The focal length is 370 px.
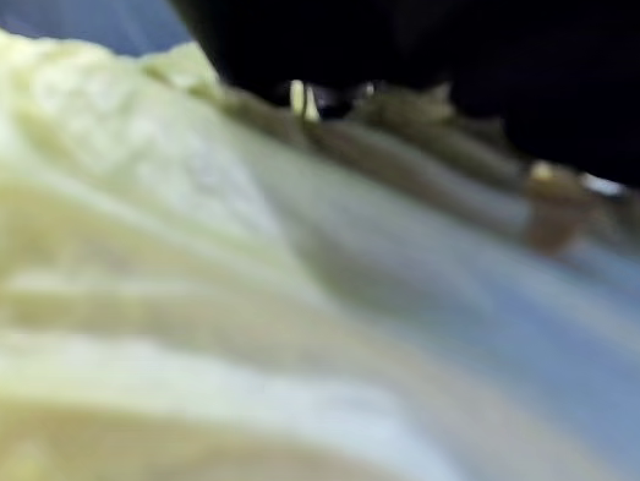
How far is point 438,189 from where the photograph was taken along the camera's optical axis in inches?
3.74

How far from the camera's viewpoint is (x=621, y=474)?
9.2 centimetres

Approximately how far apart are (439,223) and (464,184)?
1.2 cm

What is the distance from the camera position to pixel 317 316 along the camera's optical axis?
86 millimetres

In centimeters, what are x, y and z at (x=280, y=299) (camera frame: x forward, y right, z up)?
(8.6, -0.9, -1.4)

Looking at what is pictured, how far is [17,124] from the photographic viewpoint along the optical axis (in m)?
0.11

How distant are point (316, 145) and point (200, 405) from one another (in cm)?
8.0

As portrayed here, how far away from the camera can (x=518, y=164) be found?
0.299ft

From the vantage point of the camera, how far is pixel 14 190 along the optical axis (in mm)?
97

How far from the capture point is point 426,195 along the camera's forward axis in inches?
3.78

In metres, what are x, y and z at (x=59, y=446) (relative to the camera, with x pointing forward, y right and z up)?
(0.087, -0.058, -0.046)

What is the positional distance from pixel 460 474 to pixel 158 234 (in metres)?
0.10

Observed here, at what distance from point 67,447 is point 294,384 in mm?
55

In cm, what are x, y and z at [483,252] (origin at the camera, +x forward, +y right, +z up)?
(9.1, 4.2, -0.3)

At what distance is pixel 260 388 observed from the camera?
0.11 meters

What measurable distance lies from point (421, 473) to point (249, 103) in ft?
0.37

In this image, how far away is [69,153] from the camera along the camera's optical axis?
0.337ft

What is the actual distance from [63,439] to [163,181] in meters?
0.06
